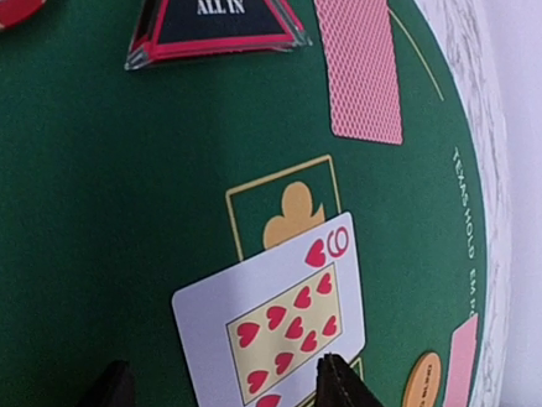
[request] Given 10 centimeters, is the orange disc seen at (421, 391) nearer the camera than that?
[reply] No
[request] please estimate depth for the surface at (9, 363)
Answer in centimeters. Just the number.
[reply] 7.8
[request] In this picture, how far from the camera is the face-down card seen at (350, 25) in centimeters? Just the number.
[reply] 17.9
[request] How far into the scene is the surface at (484, 186), counting from the camera in centimeters? Just the number.
[reply] 34.1
[request] Work out which of the surface at (480, 361) and the surface at (318, 347) is closer to the camera.
[reply] surface at (318, 347)
[request] How much distance separates the camera from the surface at (282, 111) in centimeters? Just the number.
[reply] 14.3
[request] Estimate the distance between the camera and the surface at (116, 207). Answer in centimeters. Just the number.
[reply] 9.9
[request] What's the depth to the surface at (321, 231) in centimeters? Just the number.
[reply] 15.7
